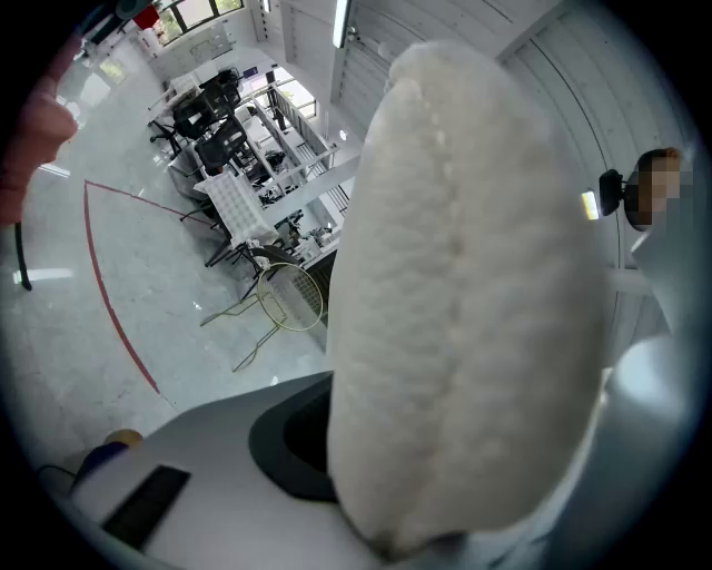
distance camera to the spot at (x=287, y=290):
2513 mm
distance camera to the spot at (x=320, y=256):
4241 mm
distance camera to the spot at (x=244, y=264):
1906 mm
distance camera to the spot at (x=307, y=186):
2274 mm
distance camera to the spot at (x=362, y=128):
2268 mm
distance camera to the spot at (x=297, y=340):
2074 mm
